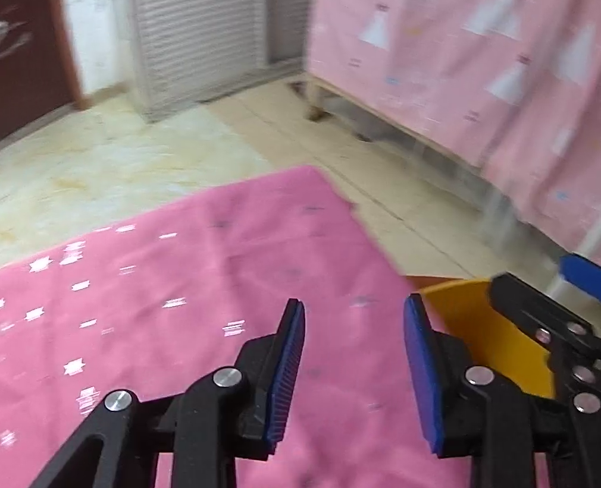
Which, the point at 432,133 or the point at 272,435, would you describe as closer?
the point at 272,435

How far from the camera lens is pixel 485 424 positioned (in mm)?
60

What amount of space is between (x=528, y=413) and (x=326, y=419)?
0.159 metres

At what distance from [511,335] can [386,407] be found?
0.303m

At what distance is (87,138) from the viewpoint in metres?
1.758

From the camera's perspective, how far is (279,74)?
6.929ft

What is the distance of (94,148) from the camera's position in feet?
5.554

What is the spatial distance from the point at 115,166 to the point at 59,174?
35.3 centimetres

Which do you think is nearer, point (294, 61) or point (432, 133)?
point (432, 133)

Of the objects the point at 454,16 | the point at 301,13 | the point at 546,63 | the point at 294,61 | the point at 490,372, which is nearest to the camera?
the point at 490,372

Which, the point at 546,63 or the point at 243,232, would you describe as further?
the point at 546,63

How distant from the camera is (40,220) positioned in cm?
136.1

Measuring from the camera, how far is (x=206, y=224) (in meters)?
0.297

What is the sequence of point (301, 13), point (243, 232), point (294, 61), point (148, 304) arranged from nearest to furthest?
point (148, 304) < point (243, 232) < point (301, 13) < point (294, 61)

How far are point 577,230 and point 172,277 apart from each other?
115.4 cm

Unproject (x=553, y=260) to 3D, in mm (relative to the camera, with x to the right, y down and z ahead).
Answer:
(918, 77, 1107)

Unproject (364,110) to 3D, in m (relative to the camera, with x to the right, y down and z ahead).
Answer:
(0.285, -0.614, 1.583)

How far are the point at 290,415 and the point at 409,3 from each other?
1.347m

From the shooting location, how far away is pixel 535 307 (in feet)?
0.412

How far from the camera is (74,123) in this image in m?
1.868

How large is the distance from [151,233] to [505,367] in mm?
467

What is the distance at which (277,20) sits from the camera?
189.1cm

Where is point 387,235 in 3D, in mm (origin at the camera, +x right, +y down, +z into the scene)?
(312, -29, 1295)
